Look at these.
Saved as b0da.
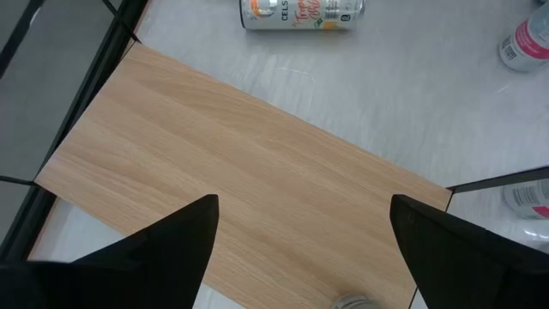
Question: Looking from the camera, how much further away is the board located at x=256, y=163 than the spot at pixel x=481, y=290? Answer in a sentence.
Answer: The depth offset of the board located at x=256, y=163 relative to the spot at pixel x=481, y=290 is 0.232 m.

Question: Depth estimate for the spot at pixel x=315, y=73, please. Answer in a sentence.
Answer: The distance between the lens and the spot at pixel x=315, y=73 is 0.374 m.

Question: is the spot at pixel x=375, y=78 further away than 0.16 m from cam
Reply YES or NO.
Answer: YES.

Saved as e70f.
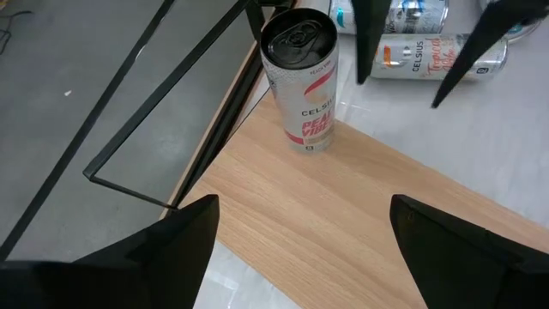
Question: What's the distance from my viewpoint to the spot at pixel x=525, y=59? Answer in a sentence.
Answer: The camera is separated from the spot at pixel x=525, y=59 by 0.377 m.

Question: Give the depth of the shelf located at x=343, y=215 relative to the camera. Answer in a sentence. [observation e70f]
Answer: The shelf located at x=343, y=215 has a depth from the camera of 0.295 m.

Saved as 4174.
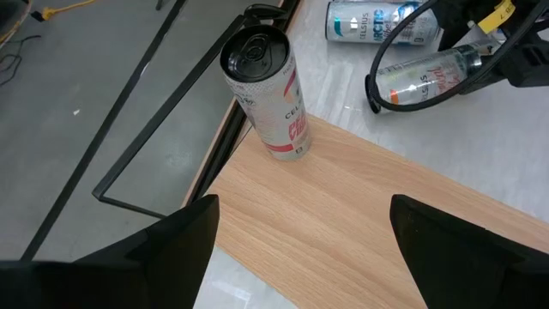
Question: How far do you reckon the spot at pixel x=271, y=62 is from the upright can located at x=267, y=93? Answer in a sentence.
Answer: From the spot at pixel x=271, y=62 to the upright can located at x=267, y=93 it is 0.022 m.

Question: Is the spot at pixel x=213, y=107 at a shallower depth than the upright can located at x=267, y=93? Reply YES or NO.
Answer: NO.

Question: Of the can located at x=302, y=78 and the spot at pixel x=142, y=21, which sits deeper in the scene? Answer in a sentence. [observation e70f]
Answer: From the camera's viewpoint, the farther of the can located at x=302, y=78 and the spot at pixel x=142, y=21 is the spot at pixel x=142, y=21.

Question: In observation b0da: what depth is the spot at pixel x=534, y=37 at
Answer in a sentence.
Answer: Along the camera's viewing axis, the spot at pixel x=534, y=37 is 0.329 m out.

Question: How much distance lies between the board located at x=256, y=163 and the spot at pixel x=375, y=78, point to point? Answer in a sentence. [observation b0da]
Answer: Measured in 3D, the distance from the board located at x=256, y=163 to the spot at pixel x=375, y=78 is 0.204 m.

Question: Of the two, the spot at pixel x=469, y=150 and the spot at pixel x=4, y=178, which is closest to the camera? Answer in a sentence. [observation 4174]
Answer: Of the spot at pixel x=469, y=150 and the spot at pixel x=4, y=178, the camera is closer to the spot at pixel x=469, y=150.

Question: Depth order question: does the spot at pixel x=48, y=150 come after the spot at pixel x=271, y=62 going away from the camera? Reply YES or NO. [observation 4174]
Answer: YES.

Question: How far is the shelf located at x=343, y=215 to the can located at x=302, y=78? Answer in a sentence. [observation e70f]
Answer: The distance separating the shelf located at x=343, y=215 and the can located at x=302, y=78 is roughly 0.165 m.

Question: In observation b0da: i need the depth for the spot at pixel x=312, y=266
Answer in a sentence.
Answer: The range from the camera to the spot at pixel x=312, y=266 is 0.268 m.

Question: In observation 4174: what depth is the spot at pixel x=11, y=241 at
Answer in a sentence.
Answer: The spot at pixel x=11, y=241 has a depth from the camera of 1.394 m.

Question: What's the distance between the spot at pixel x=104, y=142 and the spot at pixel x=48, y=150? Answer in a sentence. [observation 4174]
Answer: The distance of the spot at pixel x=104, y=142 from the spot at pixel x=48, y=150 is about 0.363 m.

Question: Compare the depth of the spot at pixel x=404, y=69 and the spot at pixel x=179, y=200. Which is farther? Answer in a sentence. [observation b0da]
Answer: Of the spot at pixel x=404, y=69 and the spot at pixel x=179, y=200, the one with the larger depth is the spot at pixel x=404, y=69.

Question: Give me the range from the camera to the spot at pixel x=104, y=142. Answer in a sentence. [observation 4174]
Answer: The estimated depth of the spot at pixel x=104, y=142 from the camera is 1.519 m.

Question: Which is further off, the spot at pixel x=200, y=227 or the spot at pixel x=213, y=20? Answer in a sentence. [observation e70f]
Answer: Of the spot at pixel x=200, y=227 and the spot at pixel x=213, y=20, the one with the larger depth is the spot at pixel x=213, y=20.

